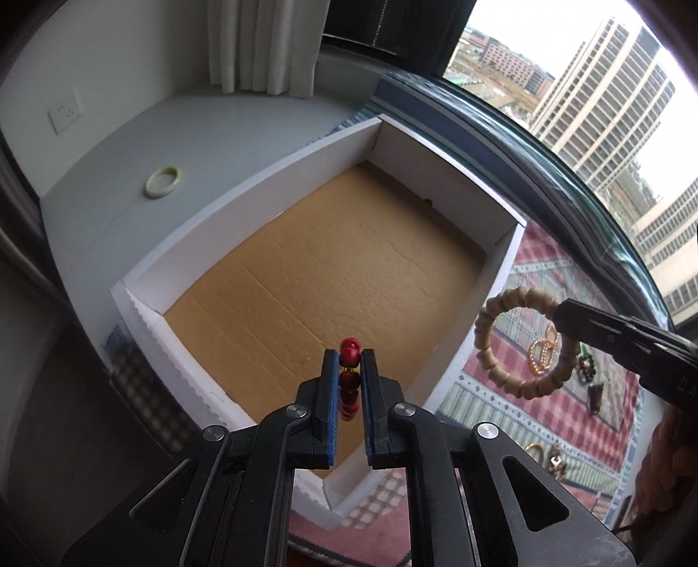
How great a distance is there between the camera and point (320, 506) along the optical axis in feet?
0.530

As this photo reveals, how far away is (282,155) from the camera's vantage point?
453mm

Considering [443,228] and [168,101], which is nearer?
[443,228]

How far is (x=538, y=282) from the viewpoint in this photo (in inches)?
17.28

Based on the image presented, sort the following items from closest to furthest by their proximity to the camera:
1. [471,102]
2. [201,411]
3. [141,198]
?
[201,411] → [141,198] → [471,102]

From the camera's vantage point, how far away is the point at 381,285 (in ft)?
1.192

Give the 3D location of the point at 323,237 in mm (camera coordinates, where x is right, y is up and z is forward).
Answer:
(-33, 74, 378)

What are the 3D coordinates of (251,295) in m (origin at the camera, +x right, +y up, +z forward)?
(-0.119, -0.008, 0.322)

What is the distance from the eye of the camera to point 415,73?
50.1 cm

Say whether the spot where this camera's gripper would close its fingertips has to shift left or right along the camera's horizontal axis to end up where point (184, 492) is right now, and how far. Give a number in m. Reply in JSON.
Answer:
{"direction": "left", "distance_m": 0.044}

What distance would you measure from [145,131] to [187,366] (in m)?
0.613

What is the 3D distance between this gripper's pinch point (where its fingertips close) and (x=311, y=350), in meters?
0.187

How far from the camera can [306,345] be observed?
311 mm

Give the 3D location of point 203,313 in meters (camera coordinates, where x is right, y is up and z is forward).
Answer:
(-0.177, -0.031, 0.301)

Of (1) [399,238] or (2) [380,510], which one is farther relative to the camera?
(1) [399,238]

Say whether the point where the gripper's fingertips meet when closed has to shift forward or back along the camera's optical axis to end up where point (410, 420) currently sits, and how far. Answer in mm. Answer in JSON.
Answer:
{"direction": "back", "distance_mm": 57}

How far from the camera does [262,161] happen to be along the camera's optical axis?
0.438 metres

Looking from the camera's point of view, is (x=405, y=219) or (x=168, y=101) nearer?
(x=405, y=219)

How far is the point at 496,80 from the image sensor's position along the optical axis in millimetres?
452

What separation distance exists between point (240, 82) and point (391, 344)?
0.745 metres

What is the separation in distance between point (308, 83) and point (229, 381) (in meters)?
0.668

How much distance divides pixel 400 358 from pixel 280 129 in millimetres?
500

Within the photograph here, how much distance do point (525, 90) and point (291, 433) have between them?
0.804 m

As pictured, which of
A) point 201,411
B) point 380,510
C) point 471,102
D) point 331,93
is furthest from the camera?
point 331,93

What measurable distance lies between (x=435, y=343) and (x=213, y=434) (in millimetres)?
322

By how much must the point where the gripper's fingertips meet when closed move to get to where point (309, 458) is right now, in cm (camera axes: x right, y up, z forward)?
(-1.1, -1.4, -6.4)

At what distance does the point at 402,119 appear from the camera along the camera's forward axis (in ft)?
1.764
